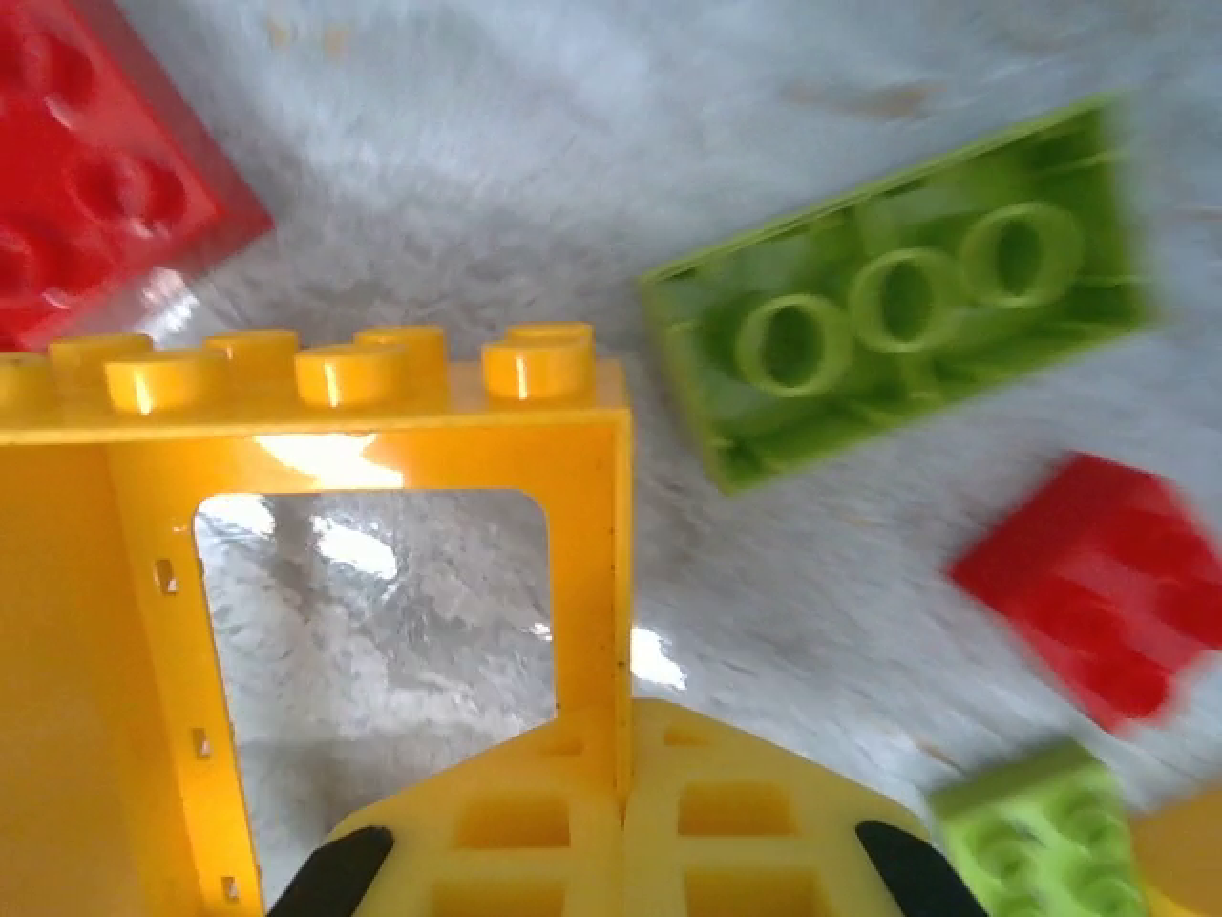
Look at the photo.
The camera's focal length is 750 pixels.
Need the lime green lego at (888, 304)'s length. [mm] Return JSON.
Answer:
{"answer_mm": 63}
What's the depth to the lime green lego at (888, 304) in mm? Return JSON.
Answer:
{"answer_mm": 101}
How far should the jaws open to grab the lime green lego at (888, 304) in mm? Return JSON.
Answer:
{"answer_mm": 31}
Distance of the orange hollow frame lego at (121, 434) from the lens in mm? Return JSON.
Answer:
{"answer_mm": 60}
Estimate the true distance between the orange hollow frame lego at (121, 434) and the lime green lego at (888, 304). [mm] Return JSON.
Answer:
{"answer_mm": 90}
